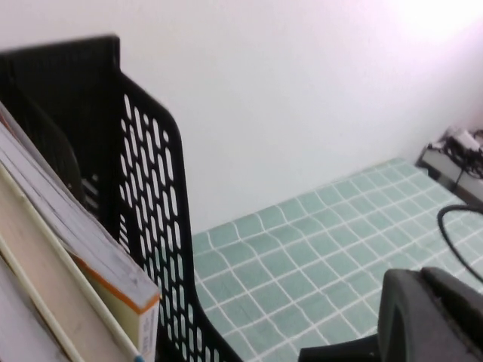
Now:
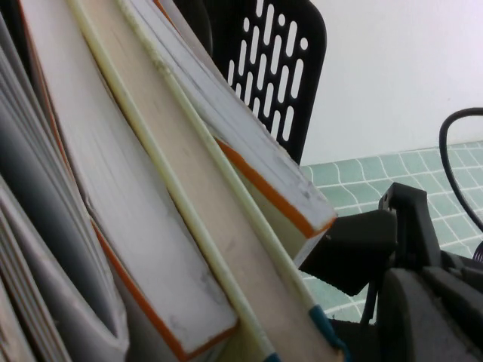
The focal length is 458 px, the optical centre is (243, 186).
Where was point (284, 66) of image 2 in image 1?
[158, 155]
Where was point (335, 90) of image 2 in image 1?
[234, 152]
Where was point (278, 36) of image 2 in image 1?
[147, 132]
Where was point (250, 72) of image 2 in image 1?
[137, 163]
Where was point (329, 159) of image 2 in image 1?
[251, 209]
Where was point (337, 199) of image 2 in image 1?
[264, 244]
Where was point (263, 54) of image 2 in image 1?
[141, 147]
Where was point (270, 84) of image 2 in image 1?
[153, 170]
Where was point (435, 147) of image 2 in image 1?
[349, 177]
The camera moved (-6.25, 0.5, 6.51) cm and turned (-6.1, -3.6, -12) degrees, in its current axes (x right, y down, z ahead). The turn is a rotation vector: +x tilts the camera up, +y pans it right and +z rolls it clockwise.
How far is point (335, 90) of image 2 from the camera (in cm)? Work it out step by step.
In image 1: (234, 152)
Lens distortion: small
Without the rotation = (234, 152) rotated by (6.1, 3.6, 12) degrees = (275, 105)
Parallax in x = 275 - 335 = -60 px
Pixels from centre = 275 - 243 = 32 px
Depth = (focal length * move right - pixels from centre * move ahead) / parallax = (458 * (-6.25) - 32 * 6.51) / (-60) = (-2862.5 - 208.32) / (-60) = -3070.82 / (-60) = 51.2 cm
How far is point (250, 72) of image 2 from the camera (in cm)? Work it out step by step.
In image 1: (137, 163)
Lens distortion: small
Without the rotation = (137, 163) rotated by (6.1, 3.6, 12) degrees = (178, 96)
Parallax in x = 178 - 250 = -72 px
Pixels from centre = 178 - 243 = -65 px
Depth = (focal length * move right - pixels from centre * move ahead) / parallax = (458 * (-6.25) - (-65) * 6.51) / (-72) = (-2862.5 - (-423.15)) / (-72) = -2439.35 / (-72) = 33.9 cm
